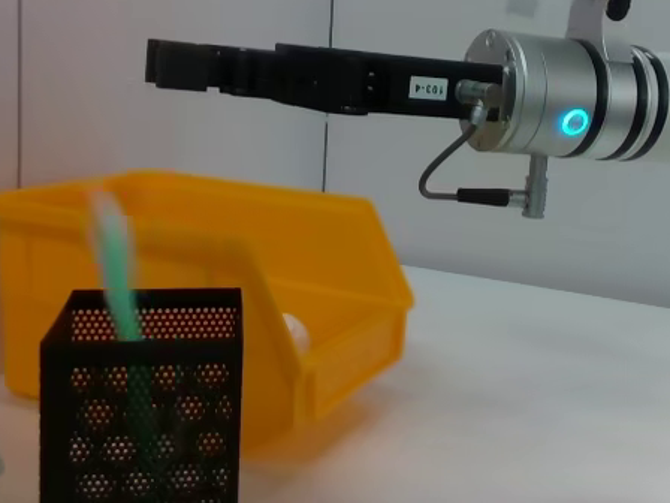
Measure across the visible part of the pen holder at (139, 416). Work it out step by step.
Actual span ≈ 7.0 cm
Edges: (41, 395), (240, 395)
Apparent span = 240 - 41 = 199 px
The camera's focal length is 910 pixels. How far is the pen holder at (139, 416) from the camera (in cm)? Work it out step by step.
Distance from the camera = focal length × actual span / apparent span = 910 × 7.0 / 199 = 32.0 cm
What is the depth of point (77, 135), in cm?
63.5
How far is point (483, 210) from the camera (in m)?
0.914
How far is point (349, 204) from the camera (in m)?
0.587
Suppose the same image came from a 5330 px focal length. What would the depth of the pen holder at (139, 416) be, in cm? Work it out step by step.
Distance from the camera = focal length × actual span / apparent span = 5330 × 7.0 / 199 = 187.5 cm
